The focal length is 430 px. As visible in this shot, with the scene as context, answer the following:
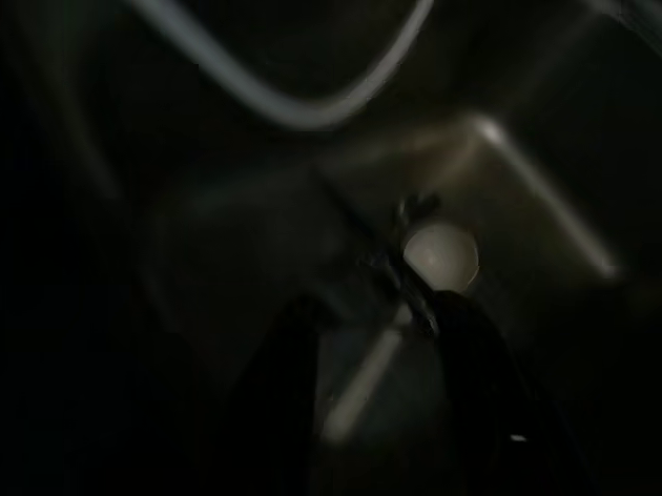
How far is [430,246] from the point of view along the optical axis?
1.373ft

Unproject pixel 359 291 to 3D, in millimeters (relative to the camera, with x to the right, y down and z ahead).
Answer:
(26, 39, 385)

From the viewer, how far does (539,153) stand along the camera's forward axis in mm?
508

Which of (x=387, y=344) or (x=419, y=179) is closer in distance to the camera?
(x=387, y=344)

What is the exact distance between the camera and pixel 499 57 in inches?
17.29

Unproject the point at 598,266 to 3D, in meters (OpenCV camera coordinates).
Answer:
(0.308, 0.021, 0.482)

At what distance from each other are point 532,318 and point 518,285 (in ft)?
0.123

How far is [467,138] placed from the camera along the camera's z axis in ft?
1.654

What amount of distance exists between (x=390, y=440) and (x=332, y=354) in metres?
0.081

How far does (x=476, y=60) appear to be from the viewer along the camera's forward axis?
1.413 feet

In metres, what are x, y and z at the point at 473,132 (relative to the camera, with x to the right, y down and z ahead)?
(0.171, -0.138, 0.506)

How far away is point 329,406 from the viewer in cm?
33.2

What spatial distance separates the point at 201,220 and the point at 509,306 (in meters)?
0.309

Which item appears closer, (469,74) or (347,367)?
(347,367)

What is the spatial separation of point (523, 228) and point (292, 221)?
0.271 metres

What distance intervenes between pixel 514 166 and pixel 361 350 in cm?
31.2

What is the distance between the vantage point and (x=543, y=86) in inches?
18.16

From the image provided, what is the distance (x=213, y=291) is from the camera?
1.111 feet

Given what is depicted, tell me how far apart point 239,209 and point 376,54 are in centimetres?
17.4

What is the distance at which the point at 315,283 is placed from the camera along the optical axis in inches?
14.79
